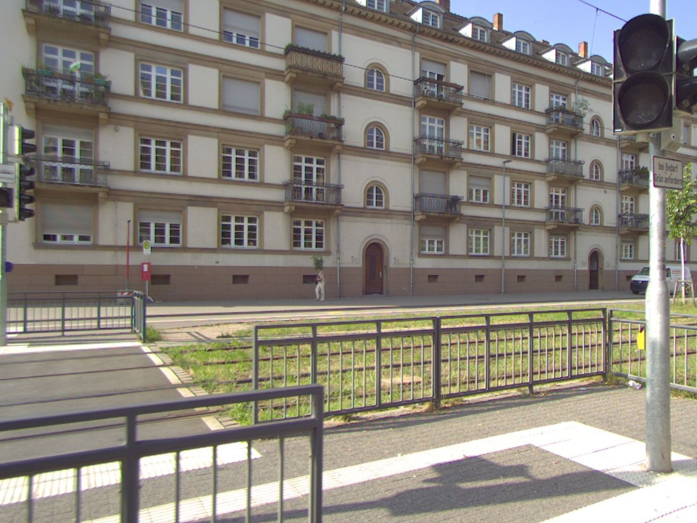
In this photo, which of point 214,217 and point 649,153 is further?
point 214,217

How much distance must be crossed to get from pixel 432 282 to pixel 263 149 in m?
12.2

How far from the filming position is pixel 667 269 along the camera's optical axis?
34.0 m

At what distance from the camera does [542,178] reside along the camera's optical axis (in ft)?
113

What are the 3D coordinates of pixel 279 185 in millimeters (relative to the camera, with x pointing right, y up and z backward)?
(-3428, 3638, -25777)

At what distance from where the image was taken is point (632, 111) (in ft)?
11.7

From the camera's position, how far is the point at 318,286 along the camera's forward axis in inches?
994

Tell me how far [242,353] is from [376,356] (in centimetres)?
233

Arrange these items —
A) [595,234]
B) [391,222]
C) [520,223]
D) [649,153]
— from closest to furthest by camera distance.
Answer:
[649,153] → [391,222] → [520,223] → [595,234]

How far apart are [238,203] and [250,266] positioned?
2988 mm

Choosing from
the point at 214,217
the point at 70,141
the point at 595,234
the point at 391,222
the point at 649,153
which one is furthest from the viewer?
the point at 595,234

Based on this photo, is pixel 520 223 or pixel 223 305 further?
pixel 520 223

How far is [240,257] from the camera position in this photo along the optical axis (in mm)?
24932

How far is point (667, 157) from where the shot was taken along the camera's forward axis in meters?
3.78

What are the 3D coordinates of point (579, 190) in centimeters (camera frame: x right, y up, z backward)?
(1668, 492, -3609)

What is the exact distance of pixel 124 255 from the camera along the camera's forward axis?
2244cm

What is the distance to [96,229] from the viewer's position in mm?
22138

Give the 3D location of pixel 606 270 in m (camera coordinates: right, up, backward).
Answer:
(19.45, -0.68, -37.56)

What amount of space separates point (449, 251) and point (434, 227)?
1.67m

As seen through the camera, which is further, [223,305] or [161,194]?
[161,194]

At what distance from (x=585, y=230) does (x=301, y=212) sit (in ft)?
72.3

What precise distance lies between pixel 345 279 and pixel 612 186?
23.7 m

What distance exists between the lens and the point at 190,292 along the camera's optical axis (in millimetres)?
23850
